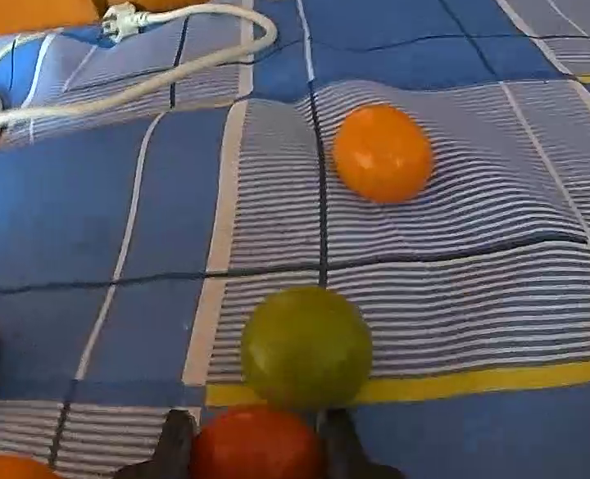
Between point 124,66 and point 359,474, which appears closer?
point 359,474

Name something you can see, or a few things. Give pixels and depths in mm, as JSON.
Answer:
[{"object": "small orange", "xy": [383, 153], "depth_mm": 165}, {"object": "green fruit", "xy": [306, 347], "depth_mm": 113}, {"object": "red tomato", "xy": [257, 460], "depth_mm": 98}]

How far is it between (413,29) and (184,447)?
25.2cm

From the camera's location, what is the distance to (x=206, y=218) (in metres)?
0.186

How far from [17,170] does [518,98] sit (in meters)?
0.242

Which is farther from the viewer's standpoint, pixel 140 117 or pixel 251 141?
pixel 140 117

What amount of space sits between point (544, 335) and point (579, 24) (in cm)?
23.0

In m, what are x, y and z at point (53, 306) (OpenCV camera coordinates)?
(-0.089, 0.024, 0.170)

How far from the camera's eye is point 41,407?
14.0 cm

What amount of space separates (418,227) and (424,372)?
55 millimetres

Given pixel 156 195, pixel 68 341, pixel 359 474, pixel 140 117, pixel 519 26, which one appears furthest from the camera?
pixel 519 26

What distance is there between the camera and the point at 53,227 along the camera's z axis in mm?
198

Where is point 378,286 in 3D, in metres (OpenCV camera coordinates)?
(0.026, 0.014, 0.153)

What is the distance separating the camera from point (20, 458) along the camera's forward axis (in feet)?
0.336

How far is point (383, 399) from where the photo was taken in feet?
0.413

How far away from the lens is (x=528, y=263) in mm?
148

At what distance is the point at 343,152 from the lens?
174 millimetres

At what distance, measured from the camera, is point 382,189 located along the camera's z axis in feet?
0.552
